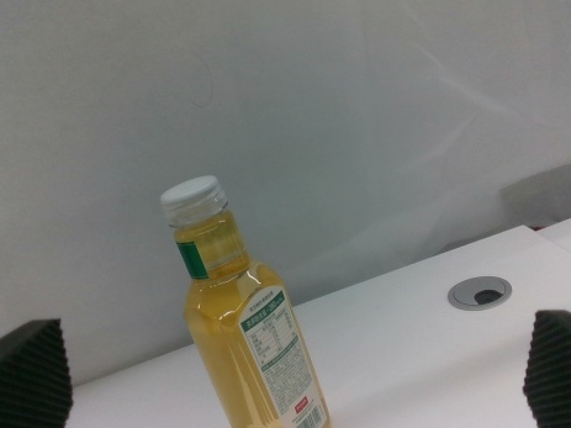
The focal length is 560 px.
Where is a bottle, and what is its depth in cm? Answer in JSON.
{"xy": [244, 328], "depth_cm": 34.5}
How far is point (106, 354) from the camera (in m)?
0.598
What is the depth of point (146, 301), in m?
0.592
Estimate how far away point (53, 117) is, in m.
0.524
